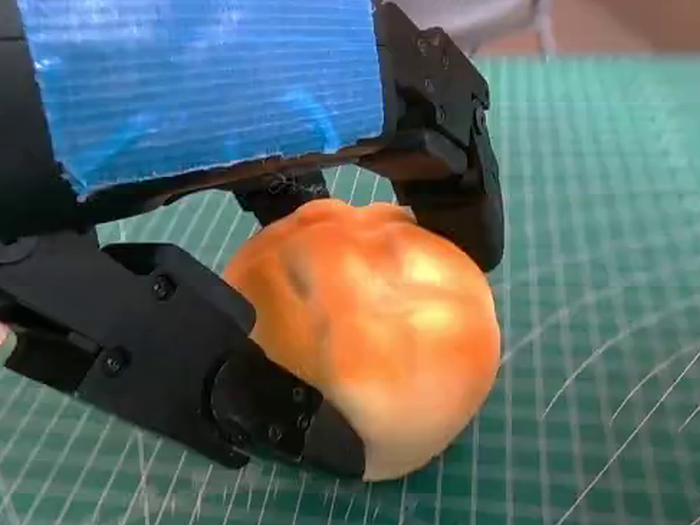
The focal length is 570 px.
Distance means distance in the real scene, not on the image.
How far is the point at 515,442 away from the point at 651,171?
14.1cm

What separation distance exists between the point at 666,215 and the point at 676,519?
4.62 inches

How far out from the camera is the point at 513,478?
0.154 m

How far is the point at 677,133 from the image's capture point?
0.248 metres

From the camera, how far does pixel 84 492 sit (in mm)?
174

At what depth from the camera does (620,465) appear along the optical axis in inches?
5.92

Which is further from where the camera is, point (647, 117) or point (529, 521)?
point (647, 117)

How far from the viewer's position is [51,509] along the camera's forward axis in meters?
0.171

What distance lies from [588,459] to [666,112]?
7.42 inches

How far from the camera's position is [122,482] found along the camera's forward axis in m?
0.174

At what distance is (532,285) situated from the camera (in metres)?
0.196

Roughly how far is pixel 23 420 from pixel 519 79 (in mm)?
271

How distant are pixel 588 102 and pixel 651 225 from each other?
0.092 m

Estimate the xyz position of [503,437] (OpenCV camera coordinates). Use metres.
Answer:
(0.045, 0.051, 0.162)

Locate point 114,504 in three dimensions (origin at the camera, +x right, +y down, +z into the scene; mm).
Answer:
(-69, 70, 170)

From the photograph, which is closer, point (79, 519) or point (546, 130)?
point (79, 519)

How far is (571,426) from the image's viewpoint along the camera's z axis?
160mm

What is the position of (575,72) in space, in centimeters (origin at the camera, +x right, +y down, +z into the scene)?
(12.3, -10.4, 29.7)

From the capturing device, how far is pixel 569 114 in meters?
0.268
